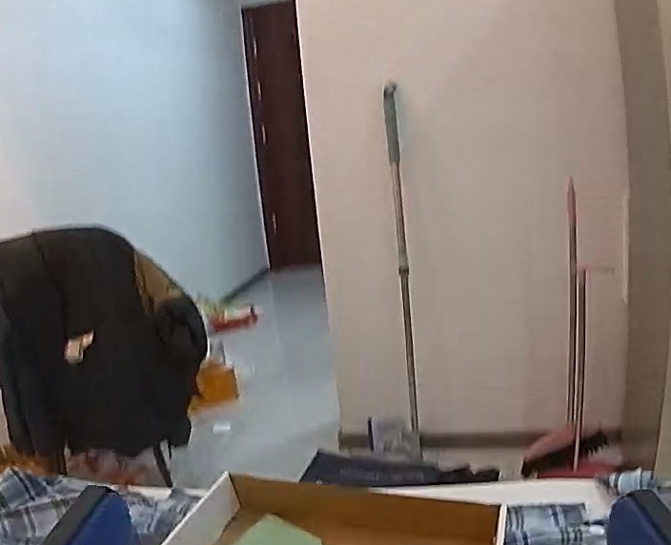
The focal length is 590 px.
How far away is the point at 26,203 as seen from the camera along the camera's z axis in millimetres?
2202

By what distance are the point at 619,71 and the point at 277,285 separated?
3.238 metres

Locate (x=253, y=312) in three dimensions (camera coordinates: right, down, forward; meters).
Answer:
(-0.500, 0.241, 3.526)

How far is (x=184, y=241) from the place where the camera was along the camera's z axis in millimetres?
3511

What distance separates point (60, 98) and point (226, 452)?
1.734 meters

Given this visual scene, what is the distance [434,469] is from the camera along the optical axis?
68.75 inches

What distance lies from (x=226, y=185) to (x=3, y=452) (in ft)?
8.829

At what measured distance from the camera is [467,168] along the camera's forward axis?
1.670m

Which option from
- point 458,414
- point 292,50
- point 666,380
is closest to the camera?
point 666,380

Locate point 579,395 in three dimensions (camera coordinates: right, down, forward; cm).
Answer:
(68.1, 33.6, 150.8)

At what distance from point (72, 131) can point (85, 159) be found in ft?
0.507

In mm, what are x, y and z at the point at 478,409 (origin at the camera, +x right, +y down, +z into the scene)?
(465, 440, 1826)

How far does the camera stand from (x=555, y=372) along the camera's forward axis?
5.658ft

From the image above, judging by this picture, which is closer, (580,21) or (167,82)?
(580,21)

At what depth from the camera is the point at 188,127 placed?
11.792 feet

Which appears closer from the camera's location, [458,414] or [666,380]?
[666,380]

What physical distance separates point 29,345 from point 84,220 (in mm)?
1243

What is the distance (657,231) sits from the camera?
49.25 inches

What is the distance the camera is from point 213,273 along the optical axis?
3891 millimetres

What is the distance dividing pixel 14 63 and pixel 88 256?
122.1cm

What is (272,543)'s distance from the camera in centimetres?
43.4

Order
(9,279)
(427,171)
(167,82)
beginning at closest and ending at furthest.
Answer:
(9,279) → (427,171) → (167,82)

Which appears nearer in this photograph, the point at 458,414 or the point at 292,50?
the point at 458,414
